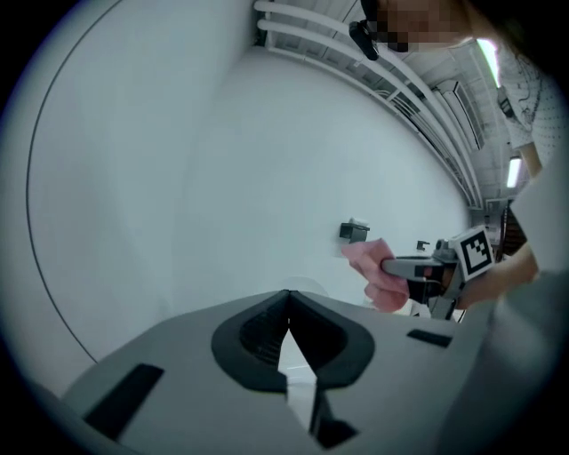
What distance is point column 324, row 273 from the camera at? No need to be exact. 88 centimetres
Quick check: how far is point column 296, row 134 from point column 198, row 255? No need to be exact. 100 centimetres
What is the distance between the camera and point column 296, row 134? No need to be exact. 81 centimetres
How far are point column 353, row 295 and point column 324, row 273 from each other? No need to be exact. 37 centimetres
